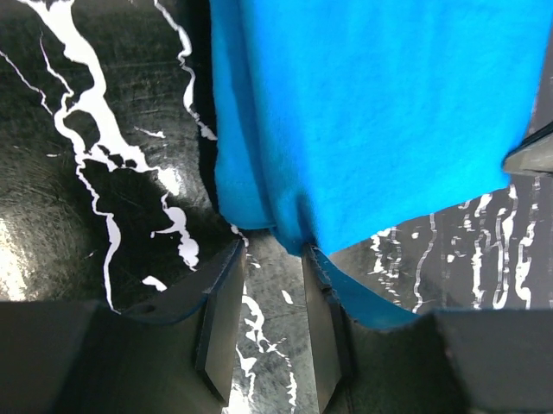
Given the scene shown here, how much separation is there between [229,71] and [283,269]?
0.099m

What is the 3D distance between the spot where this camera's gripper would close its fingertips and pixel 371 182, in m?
0.071

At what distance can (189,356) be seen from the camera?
0.213 ft

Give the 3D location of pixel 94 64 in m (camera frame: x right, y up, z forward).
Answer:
(-0.066, 0.053, 0.120)

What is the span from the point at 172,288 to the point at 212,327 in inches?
0.65

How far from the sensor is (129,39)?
0.409 feet

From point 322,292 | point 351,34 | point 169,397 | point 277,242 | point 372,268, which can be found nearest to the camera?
point 169,397

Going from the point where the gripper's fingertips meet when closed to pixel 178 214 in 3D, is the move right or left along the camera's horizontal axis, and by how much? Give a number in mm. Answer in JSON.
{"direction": "left", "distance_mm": 41}

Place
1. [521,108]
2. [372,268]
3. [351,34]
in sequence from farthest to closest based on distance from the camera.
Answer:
[521,108] > [372,268] > [351,34]

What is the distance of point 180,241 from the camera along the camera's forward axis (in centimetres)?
14.6

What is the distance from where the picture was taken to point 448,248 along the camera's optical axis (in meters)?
0.246

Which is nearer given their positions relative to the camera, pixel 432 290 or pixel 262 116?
pixel 262 116

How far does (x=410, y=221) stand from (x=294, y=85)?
0.129 metres

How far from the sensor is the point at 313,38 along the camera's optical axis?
139mm

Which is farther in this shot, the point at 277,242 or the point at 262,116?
the point at 277,242

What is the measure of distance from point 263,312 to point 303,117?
9.9cm

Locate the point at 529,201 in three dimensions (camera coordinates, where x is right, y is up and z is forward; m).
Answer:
(0.225, 0.008, 0.299)

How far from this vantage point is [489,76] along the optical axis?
212mm

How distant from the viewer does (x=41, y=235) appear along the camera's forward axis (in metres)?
0.120

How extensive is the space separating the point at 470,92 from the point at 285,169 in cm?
14.3

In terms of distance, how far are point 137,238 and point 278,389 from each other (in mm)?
117

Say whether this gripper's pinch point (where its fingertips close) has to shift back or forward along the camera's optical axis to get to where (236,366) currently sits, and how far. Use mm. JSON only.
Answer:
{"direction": "forward", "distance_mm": 21}

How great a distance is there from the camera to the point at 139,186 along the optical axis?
0.134 m

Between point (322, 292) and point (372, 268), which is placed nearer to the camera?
point (322, 292)

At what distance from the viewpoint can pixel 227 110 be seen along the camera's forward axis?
136 mm

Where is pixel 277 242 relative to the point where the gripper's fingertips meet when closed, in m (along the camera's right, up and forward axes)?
(0.002, 0.003, 0.022)

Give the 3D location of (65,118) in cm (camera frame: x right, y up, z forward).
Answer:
(-7.6, 3.3, 11.8)
